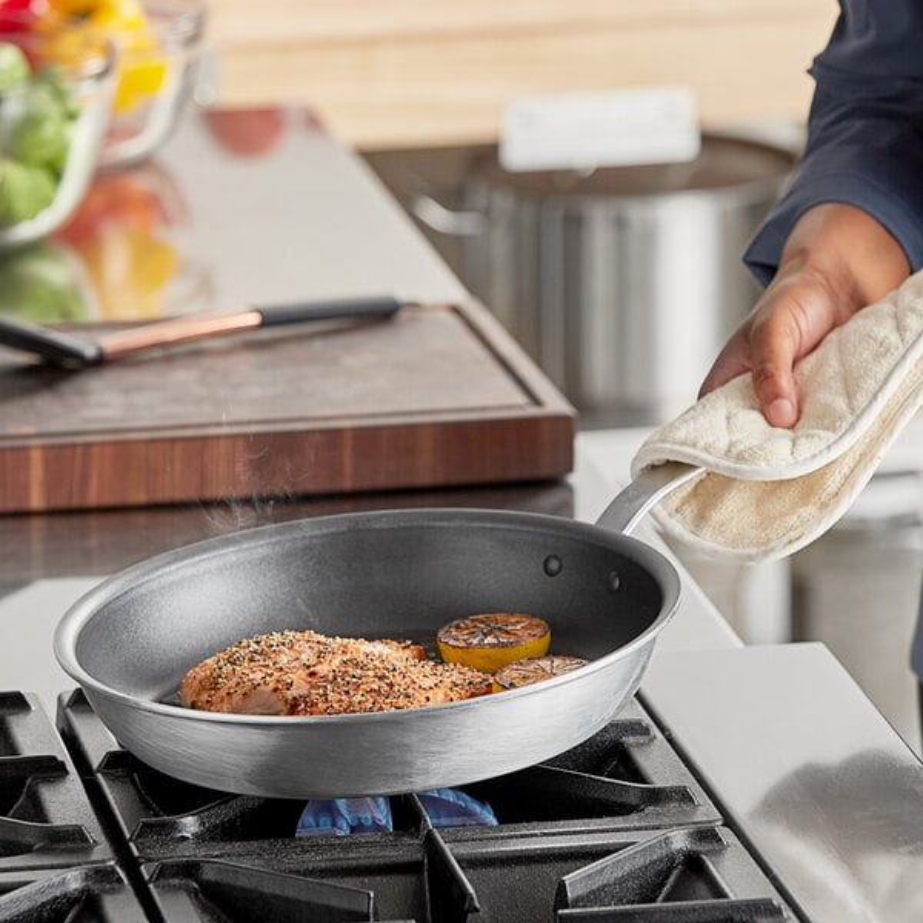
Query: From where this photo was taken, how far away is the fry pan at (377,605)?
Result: Seen from the camera, the fry pan at (377,605) lies at a depth of 4.5 feet.
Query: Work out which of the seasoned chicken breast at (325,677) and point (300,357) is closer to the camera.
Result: Comparing how far the seasoned chicken breast at (325,677) and point (300,357) are from the camera, the nearer is the seasoned chicken breast at (325,677).
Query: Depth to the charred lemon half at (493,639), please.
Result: From the lens, the charred lemon half at (493,639) is about 4.3 feet away.
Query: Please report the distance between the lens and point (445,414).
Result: The camera sees point (445,414) at a depth of 5.6 feet.
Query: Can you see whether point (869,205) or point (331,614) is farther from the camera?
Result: In terms of distance to the camera, between point (869,205) and point (331,614) the larger belongs to point (869,205).
